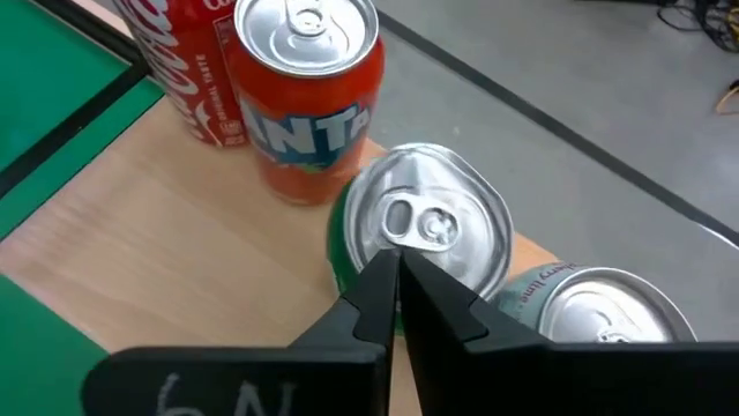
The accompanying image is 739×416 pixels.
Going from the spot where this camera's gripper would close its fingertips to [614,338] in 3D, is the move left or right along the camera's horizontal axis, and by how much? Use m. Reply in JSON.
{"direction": "right", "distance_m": 0.065}

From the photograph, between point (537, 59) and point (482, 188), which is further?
point (537, 59)

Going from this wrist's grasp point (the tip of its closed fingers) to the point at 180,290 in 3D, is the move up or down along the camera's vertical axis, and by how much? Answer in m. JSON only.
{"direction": "down", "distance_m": 0.030}

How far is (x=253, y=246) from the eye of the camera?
0.228 meters

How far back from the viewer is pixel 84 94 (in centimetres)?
40.5

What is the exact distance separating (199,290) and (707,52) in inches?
99.84

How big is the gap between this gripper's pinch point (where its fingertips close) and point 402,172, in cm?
3.4

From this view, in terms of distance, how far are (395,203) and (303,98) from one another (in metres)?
0.054

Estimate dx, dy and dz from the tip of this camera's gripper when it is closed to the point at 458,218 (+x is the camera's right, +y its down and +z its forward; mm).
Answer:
(19, -14, 11)

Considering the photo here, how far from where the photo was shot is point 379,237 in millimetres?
116

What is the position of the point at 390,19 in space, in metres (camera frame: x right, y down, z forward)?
(0.101, -0.803, 1.620)

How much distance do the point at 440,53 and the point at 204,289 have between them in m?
1.591

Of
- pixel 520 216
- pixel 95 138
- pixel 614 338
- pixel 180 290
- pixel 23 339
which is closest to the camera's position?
pixel 614 338

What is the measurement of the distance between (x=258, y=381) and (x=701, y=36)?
2.651 meters

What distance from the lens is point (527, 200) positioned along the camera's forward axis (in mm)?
1406

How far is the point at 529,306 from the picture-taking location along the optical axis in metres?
0.120

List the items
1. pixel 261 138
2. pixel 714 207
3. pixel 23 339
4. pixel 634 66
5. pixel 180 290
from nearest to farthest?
pixel 261 138
pixel 180 290
pixel 23 339
pixel 714 207
pixel 634 66

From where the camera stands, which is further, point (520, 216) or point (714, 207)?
point (714, 207)

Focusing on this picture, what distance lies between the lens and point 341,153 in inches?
7.11

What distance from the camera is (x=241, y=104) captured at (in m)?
0.161

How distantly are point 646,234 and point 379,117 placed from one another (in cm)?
112.2

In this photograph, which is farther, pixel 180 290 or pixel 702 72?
pixel 702 72

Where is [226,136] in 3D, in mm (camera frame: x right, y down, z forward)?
(-86, -42, 231)

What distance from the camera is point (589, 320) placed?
0.378ft

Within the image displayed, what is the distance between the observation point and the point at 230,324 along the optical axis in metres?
0.212

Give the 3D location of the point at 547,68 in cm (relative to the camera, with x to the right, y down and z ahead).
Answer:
(79.7, -60.2, 165.2)

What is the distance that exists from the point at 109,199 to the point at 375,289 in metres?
0.217
